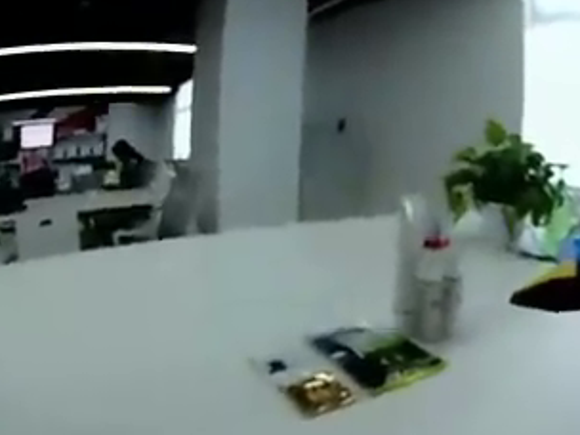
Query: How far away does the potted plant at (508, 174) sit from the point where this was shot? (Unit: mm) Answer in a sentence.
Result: From where the picture was taken, the potted plant at (508, 174) is about 1015 mm away.
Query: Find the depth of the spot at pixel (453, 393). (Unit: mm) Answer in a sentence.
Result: From the viewpoint of this photo, the spot at pixel (453, 393) is 359 mm away.
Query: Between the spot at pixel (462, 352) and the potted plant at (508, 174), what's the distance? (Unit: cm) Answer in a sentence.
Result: The spot at pixel (462, 352) and the potted plant at (508, 174) sit about 75.3 cm from each other.
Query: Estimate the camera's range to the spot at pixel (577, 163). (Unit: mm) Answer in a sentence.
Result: The estimated depth of the spot at pixel (577, 163) from the camera is 1970 mm.
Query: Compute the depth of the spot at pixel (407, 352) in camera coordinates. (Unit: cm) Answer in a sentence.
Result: The estimated depth of the spot at pixel (407, 352) from the camera is 44.4 cm.
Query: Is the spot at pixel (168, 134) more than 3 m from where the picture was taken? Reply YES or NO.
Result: YES.
